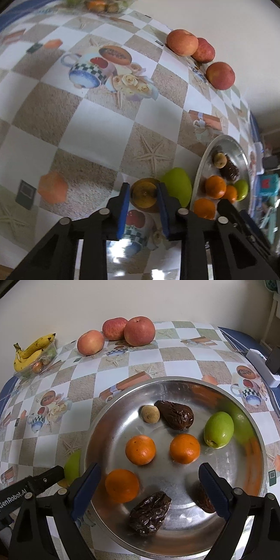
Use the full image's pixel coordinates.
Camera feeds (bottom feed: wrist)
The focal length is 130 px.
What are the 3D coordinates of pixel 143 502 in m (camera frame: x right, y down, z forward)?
(0.002, 0.088, 0.122)

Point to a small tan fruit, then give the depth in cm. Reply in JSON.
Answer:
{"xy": [150, 413], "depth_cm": 17.0}

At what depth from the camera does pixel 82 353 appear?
281mm

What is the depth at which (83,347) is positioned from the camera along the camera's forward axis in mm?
263

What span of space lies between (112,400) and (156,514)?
145 mm

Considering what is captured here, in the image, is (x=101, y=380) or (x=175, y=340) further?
(x=175, y=340)

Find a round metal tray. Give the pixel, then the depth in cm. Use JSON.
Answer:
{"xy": [255, 430], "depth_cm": 12.1}

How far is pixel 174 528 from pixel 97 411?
20.1 cm

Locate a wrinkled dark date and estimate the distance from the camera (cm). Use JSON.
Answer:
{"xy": [149, 513], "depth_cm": 10.6}

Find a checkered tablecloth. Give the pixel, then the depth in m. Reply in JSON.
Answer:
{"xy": [48, 392], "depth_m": 0.253}

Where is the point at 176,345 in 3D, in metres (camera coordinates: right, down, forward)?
(0.082, -0.176, 0.264)

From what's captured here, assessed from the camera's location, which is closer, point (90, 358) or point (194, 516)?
point (194, 516)

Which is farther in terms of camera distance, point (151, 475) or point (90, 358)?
point (90, 358)

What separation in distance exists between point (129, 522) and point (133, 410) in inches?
5.52

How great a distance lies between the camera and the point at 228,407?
153 mm

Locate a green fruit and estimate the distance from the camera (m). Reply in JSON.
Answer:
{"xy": [218, 429], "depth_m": 0.130}

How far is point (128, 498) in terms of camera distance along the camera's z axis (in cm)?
11.9

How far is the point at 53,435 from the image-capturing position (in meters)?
0.199

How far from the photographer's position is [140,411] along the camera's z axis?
18.6 centimetres

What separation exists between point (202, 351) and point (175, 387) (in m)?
0.147

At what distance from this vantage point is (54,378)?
0.274 meters

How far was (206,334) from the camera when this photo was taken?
0.936 ft
